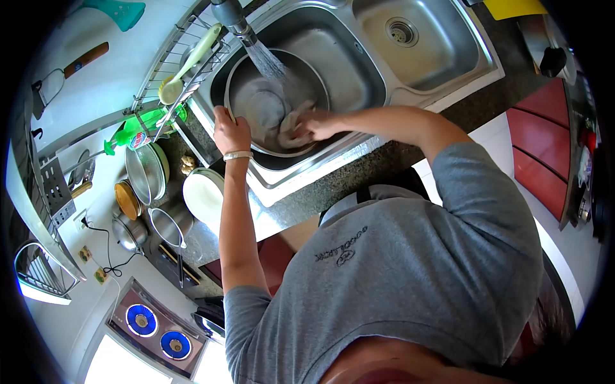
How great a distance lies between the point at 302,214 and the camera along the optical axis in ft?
1.865

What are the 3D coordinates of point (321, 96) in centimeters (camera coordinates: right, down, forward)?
(4.0, -29.0, 53.8)

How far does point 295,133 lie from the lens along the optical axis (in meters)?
0.527

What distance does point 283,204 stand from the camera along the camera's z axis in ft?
1.852

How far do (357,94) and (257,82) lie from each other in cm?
30.1

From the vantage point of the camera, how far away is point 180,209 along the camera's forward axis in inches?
24.70

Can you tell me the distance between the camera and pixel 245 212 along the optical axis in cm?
35.3

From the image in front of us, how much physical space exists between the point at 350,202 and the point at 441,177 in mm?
255

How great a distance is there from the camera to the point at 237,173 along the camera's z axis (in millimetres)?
342

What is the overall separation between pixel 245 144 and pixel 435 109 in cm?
43.5

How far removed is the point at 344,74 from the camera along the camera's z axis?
492 mm

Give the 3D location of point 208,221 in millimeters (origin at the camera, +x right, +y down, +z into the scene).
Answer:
(-317, 91, 563)

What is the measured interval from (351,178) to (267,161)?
0.223 metres

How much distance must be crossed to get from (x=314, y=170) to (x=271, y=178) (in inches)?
4.78

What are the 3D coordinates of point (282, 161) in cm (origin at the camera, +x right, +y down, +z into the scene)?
(-6.5, -8.3, 50.7)

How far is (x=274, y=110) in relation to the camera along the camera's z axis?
21.35 inches

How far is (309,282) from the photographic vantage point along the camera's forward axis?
236mm
